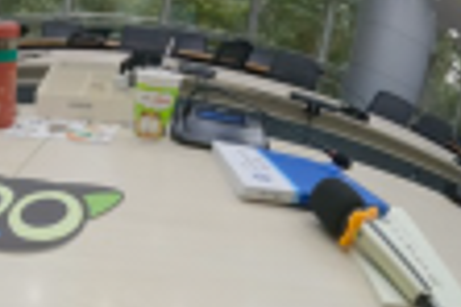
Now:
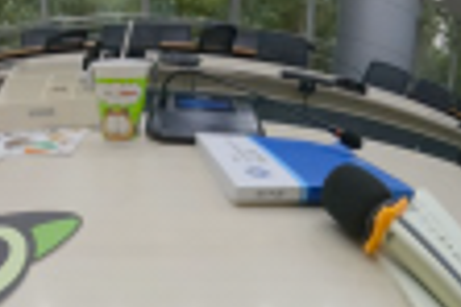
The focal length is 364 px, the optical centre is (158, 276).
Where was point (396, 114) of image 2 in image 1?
[394, 143]
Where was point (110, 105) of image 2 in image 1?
[145, 108]
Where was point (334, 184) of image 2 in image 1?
[320, 191]
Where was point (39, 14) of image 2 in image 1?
[62, 7]
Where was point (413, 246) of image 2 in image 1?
[379, 245]
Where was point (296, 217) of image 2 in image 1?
[289, 215]
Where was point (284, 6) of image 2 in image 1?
[301, 26]
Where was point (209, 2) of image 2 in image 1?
[227, 13]
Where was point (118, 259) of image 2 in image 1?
[154, 225]
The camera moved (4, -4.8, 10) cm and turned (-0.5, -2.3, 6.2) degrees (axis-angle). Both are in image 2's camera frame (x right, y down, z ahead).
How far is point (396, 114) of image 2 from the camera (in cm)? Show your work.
Match in image 1: (394, 143)
Lens distortion: too large to triangulate
Depth by eye: about 152.9 cm
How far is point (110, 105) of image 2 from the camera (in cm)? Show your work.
Match in image 1: (145, 108)
Lens distortion: too large to triangulate
Depth by eye: about 50.1 cm
